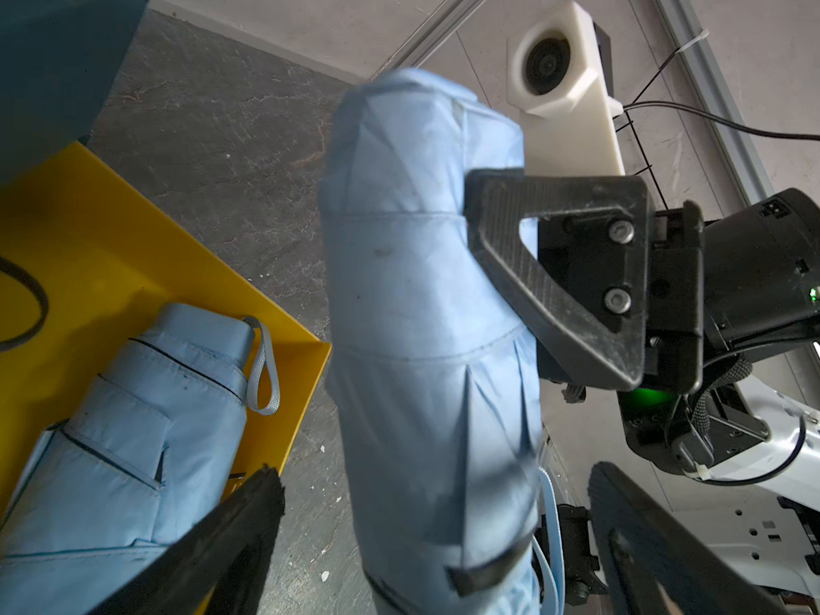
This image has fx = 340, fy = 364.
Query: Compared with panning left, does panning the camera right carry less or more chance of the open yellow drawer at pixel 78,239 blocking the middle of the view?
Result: less
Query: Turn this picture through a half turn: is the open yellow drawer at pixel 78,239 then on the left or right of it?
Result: right
